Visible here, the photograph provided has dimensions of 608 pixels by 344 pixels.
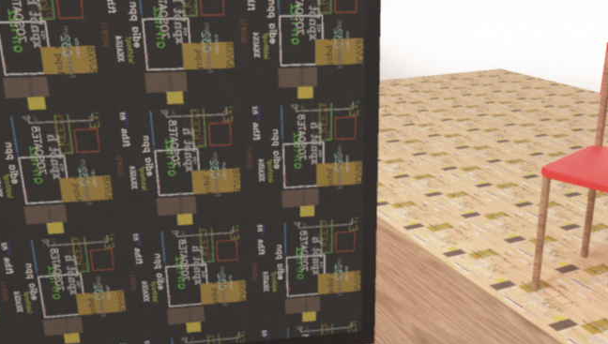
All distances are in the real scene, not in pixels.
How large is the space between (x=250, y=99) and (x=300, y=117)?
3.1 cm

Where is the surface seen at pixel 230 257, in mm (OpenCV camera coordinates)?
(-44, 52, 420)

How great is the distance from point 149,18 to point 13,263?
0.530 ft

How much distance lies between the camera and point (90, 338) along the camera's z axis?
42.4cm

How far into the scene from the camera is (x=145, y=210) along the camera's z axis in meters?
0.404

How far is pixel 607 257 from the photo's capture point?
271.5 cm

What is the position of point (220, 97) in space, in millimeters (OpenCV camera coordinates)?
(-46, -41, 389)

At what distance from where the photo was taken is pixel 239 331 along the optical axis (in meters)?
0.437

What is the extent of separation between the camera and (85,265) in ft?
1.343

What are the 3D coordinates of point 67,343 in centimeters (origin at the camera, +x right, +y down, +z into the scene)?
(-14.3, 10.4, 42.3)

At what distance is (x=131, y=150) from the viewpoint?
392mm

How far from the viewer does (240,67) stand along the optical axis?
1.264 feet

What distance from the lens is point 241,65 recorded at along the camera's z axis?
0.385 meters

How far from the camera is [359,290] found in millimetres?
439
